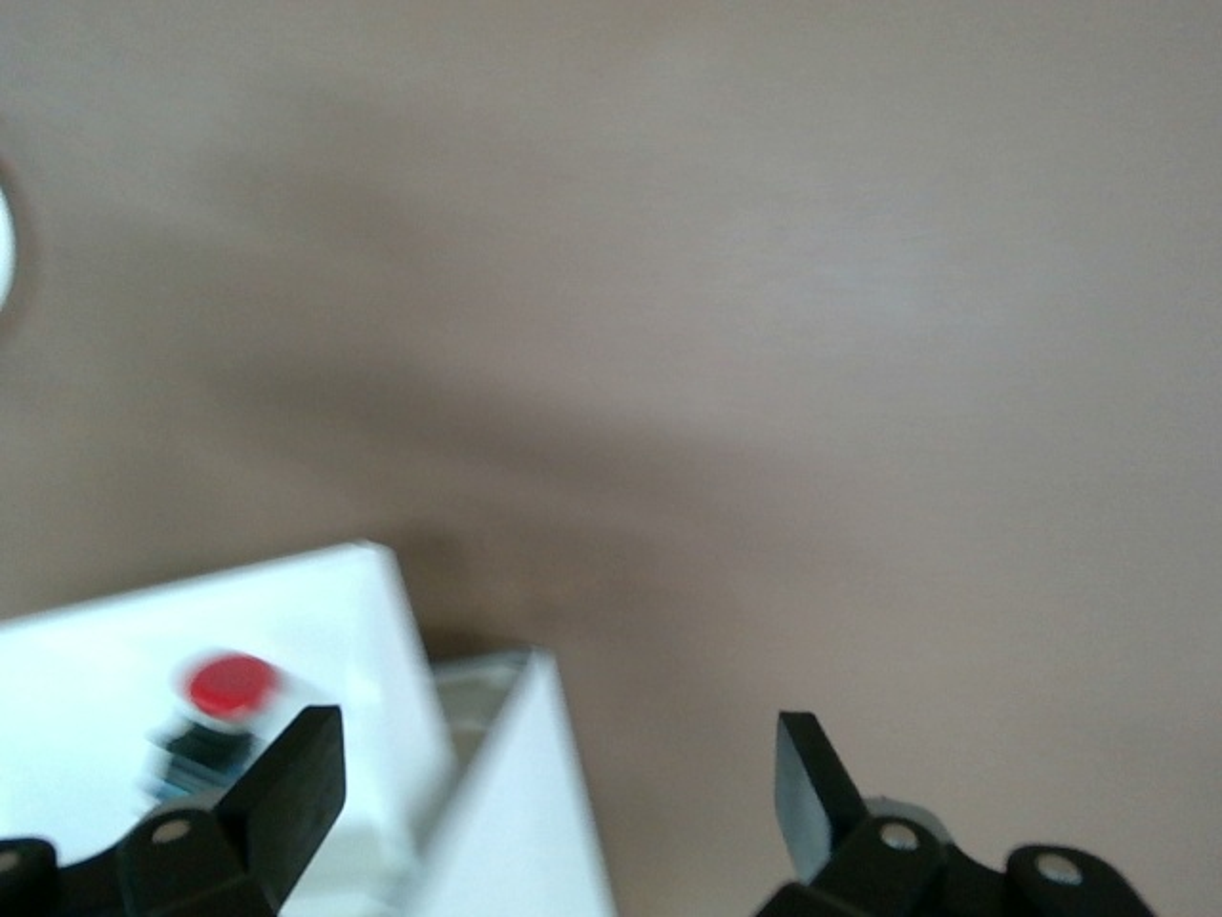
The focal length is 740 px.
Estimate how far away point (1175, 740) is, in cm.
44.1
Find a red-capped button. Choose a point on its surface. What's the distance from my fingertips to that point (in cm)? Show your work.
Where the fingertips would meet: at (567, 730), depth ≈ 16.4 cm
Red-capped button: at (231, 686), depth ≈ 33.2 cm
Ahead = object depth - fingertip depth = 33.2 - 16.4 = 16.8 cm
Right of the fingertips ≈ -16.3 cm
Down from the fingertips ≈ 4.2 cm
Distance = √(ahead² + right² + down²) = √(16.8² + (-16.3)² + 4.2²) = 23.8 cm
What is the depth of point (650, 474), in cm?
45.2
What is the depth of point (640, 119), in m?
0.419
